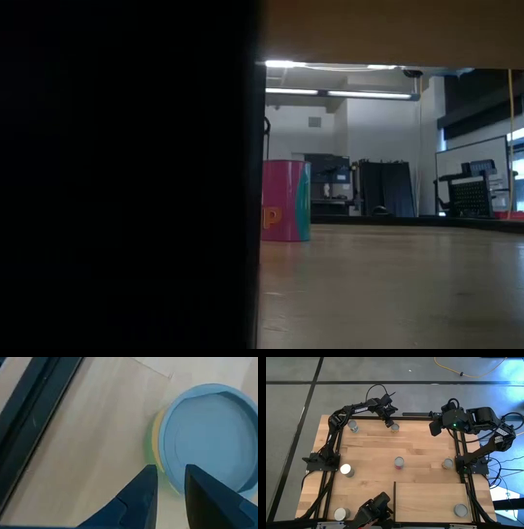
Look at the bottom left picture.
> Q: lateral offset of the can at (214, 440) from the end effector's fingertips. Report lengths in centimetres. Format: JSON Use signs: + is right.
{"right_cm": 2.7}
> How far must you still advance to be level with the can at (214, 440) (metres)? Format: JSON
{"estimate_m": 0.032}
